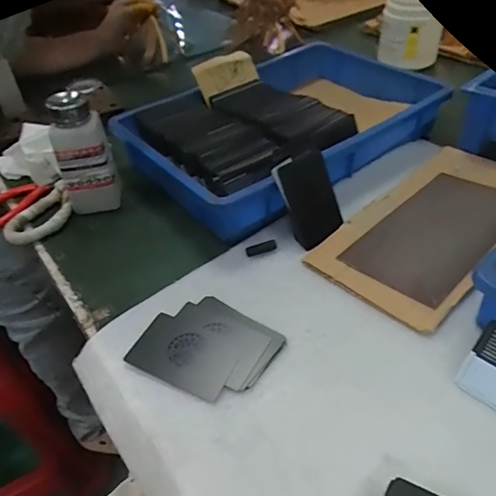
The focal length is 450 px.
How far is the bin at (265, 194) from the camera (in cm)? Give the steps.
Endpoints: (158, 184), (439, 82)
True span ≈ 37.2 cm
Apparent span = √((439 − 158)² + (184 − 82)²) = 299 px
Distance = focal length × true span ÷ apparent span = 450 × 37.2 ÷ 299 = 56.0 cm
